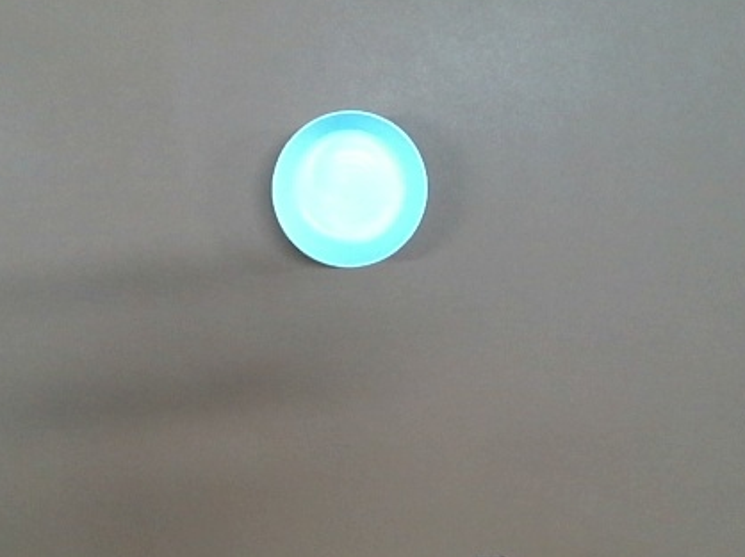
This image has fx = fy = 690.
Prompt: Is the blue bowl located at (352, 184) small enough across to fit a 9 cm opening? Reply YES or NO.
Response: NO.

